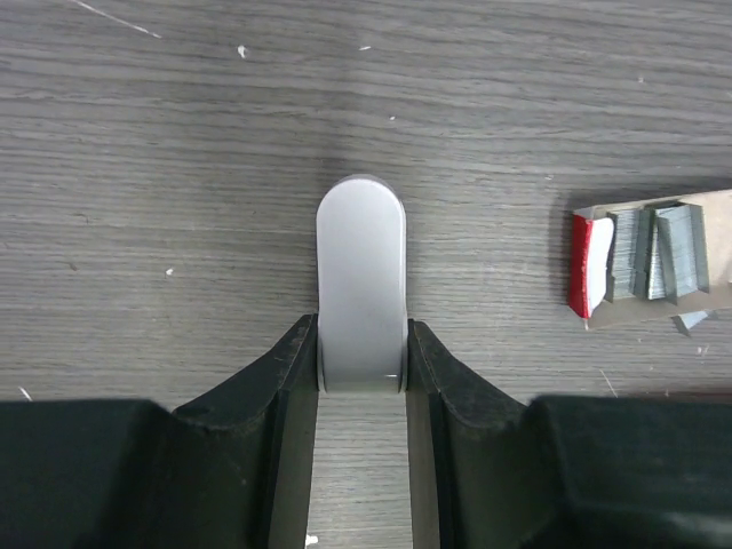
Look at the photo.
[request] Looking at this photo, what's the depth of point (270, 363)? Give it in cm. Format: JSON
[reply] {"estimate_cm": 9.7}
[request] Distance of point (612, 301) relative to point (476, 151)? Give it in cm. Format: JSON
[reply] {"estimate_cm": 7.8}
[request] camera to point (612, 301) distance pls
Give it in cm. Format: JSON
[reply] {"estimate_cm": 16.7}
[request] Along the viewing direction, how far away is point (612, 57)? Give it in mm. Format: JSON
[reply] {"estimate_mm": 144}
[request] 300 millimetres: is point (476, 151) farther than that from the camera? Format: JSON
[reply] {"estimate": false}
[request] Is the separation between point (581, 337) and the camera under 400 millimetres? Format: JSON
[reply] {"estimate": true}
